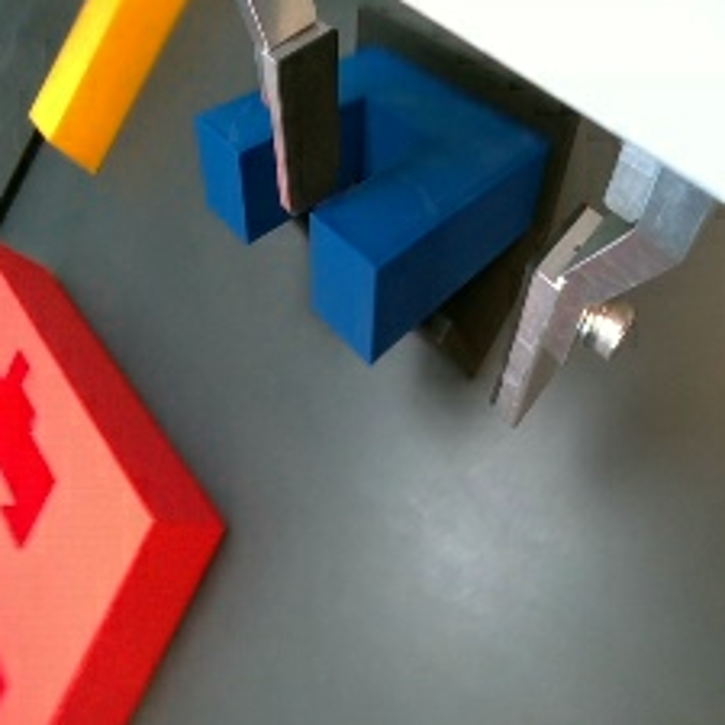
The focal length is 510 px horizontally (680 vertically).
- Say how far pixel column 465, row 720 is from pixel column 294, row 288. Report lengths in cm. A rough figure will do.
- 18 centimetres
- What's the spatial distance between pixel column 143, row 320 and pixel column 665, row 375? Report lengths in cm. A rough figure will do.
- 29 centimetres
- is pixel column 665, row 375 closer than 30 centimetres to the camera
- yes
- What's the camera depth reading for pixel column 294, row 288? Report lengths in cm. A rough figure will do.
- 28 centimetres
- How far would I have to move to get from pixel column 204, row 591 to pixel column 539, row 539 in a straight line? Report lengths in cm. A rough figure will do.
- 17 centimetres
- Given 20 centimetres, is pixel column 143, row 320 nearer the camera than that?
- no
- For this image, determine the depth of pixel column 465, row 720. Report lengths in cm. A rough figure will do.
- 20 centimetres
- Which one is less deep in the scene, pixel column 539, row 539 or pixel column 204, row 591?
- pixel column 539, row 539
